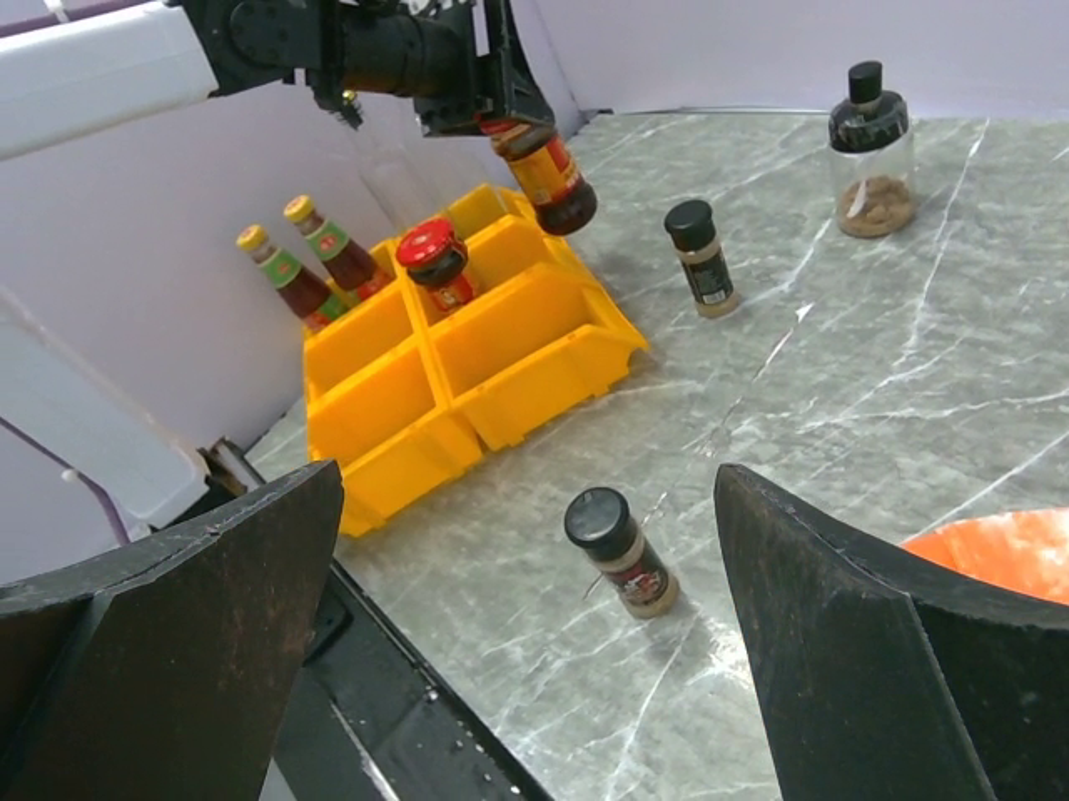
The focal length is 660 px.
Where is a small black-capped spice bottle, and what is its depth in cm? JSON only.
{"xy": [598, 524], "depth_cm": 38.2}
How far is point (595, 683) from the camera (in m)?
0.432
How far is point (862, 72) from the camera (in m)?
0.507
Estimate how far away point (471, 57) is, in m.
0.512
